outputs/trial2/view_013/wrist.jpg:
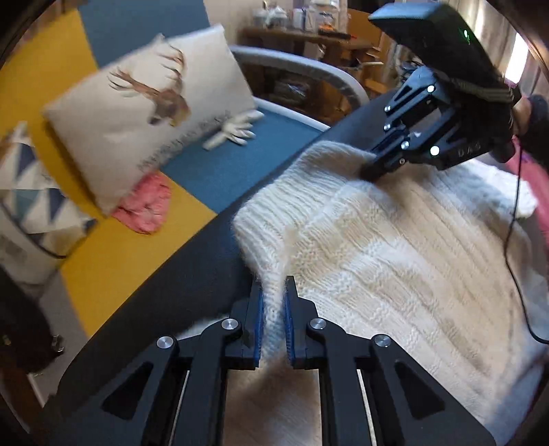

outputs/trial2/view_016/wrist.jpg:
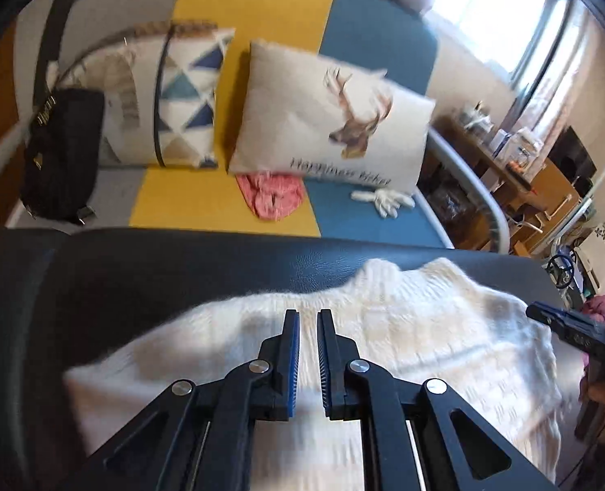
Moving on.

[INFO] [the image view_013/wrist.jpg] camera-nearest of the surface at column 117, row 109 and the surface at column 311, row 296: The surface at column 311, row 296
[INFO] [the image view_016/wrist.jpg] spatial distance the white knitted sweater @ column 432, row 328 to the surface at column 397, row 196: 54.0 centimetres
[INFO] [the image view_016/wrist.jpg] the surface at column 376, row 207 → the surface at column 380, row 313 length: 48.6 centimetres
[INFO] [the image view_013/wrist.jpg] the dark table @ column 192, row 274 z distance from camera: 14.6 centimetres
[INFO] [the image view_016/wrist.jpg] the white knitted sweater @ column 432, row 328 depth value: 16.8 centimetres
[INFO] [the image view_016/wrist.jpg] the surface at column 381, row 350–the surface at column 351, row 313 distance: 3.3 centimetres
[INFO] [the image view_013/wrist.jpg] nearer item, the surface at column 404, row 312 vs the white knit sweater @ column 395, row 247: The surface at column 404, row 312
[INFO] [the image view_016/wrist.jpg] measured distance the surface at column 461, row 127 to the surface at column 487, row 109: 33.6 centimetres
